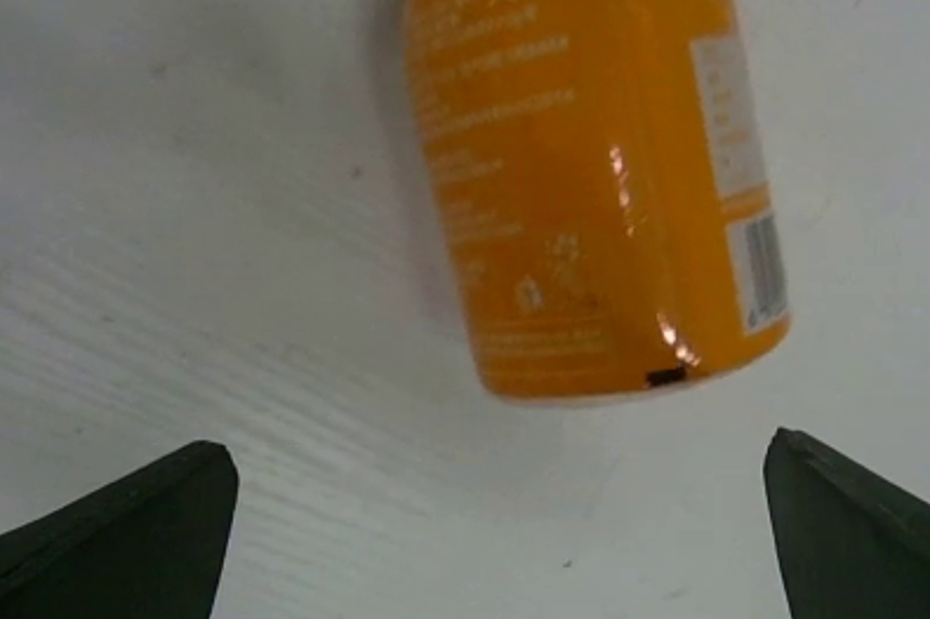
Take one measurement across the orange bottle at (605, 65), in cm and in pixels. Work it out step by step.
Physical size ~ 6.0 cm
Endpoints: (412, 98), (741, 42)
Size in pixels = sqrt((741 - 412)**2 + (98 - 42)**2) = 334 px
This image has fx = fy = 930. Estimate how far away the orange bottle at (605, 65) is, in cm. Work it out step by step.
Distance from the camera = focal length * physical size / size in pixels = 930 * 6.0 / 334 = 16.7 cm
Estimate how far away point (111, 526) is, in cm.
10.8
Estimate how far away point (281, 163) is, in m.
0.20
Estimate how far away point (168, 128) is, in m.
0.20
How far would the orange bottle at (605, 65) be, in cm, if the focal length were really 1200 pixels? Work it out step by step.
Distance from the camera = focal length * physical size / size in pixels = 1200 * 6.0 / 334 = 21.6 cm
